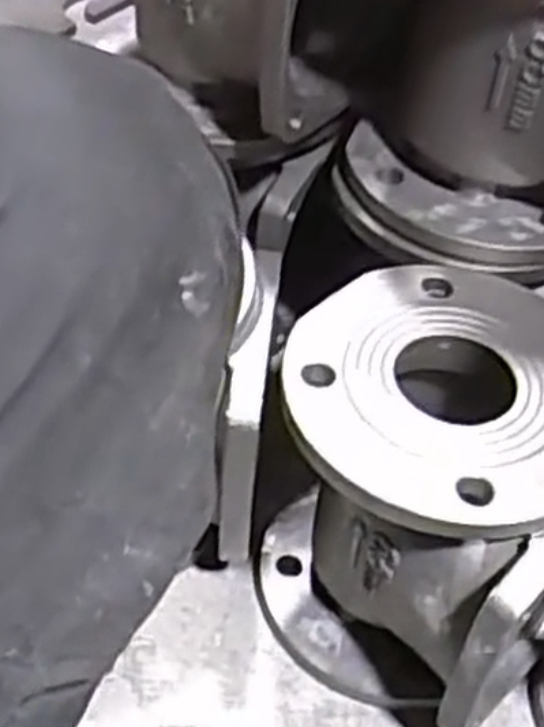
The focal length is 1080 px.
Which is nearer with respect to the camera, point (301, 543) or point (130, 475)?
point (130, 475)

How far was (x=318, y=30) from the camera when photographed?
0.670m

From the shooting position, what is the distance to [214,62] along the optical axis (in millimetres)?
645

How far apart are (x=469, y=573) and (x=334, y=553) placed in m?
0.117

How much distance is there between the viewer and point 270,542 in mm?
705

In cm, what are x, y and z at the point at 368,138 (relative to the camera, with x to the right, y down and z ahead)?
(6.0, -14.0, 67.4)

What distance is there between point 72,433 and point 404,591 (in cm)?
34.7

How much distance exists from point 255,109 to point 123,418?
1.434ft

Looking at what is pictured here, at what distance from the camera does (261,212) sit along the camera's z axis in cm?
69.8

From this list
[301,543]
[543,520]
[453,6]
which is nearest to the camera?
[543,520]

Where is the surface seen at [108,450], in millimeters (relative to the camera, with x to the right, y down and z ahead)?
(-40, 21, 265)

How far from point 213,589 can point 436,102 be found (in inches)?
13.11

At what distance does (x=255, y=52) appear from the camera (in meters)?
0.622

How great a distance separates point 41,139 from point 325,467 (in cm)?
30.8

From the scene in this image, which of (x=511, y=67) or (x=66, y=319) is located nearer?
(x=66, y=319)

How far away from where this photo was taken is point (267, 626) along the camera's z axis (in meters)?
0.666

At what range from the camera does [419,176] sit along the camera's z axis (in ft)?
2.107

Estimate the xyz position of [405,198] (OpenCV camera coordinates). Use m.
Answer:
(0.078, -0.097, 0.635)

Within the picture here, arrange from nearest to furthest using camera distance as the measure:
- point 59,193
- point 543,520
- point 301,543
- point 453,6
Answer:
point 59,193 → point 543,520 → point 453,6 → point 301,543

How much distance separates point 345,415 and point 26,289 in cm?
31.5

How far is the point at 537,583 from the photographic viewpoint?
19.93 inches

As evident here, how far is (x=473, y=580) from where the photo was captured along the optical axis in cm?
53.0

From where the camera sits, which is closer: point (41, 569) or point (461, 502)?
point (41, 569)
